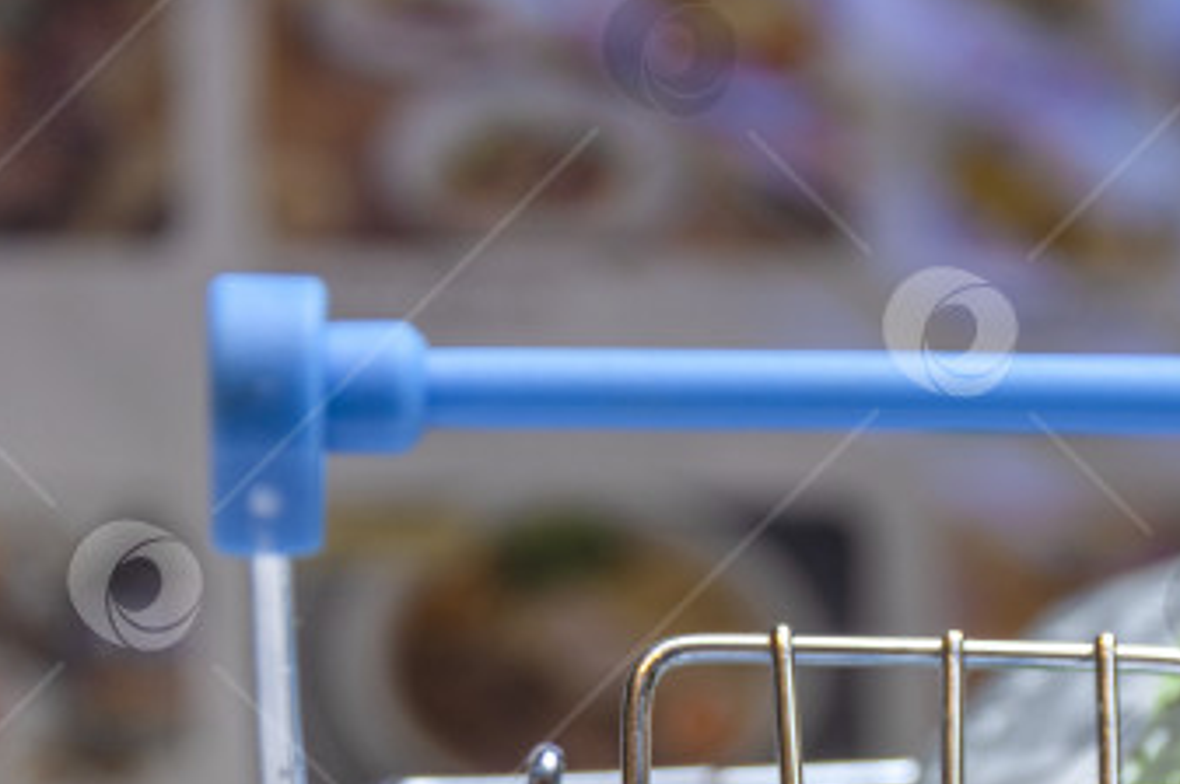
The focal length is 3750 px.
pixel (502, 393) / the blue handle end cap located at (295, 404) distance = 0.5 inches
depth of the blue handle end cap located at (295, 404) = 7.8 inches
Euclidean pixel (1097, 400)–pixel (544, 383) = 1.2 inches
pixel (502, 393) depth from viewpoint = 8.1 inches
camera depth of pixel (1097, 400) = 8.2 inches
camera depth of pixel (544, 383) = 8.1 inches
